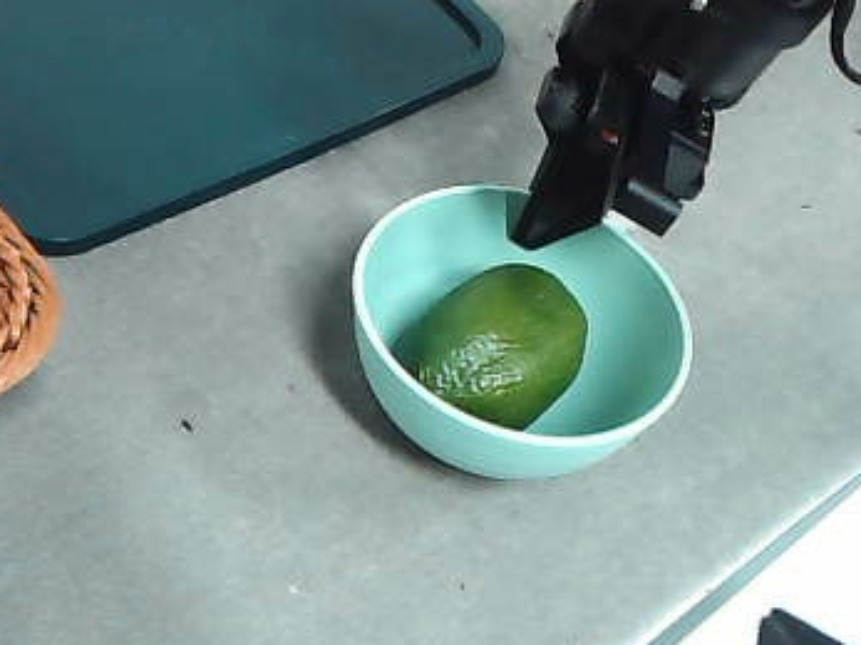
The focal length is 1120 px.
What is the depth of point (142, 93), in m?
0.487
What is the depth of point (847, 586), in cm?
42.7
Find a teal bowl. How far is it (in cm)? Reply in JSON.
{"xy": [442, 236], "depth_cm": 42.2}
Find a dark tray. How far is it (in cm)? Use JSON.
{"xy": [135, 65], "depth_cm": 49.6}
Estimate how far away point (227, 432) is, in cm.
40.6
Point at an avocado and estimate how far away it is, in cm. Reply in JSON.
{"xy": [499, 348], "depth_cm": 38.5}
